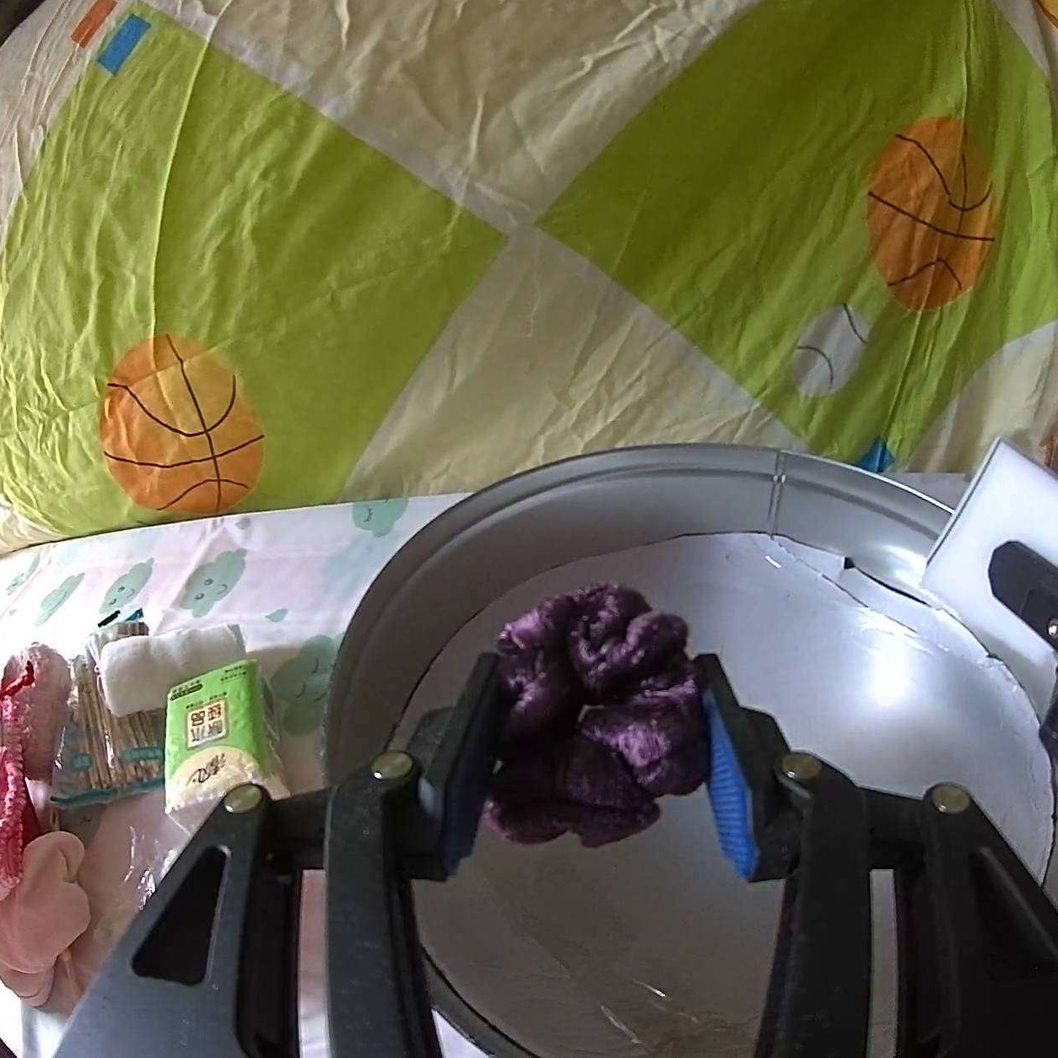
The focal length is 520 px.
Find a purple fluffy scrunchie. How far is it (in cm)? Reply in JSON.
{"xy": [604, 728], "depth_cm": 9.3}
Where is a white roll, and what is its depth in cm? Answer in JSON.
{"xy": [164, 663], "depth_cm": 16.5}
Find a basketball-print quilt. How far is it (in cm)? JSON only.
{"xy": [276, 233], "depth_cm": 20.4}
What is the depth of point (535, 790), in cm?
8.9
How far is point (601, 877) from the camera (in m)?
0.137
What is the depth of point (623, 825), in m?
0.086
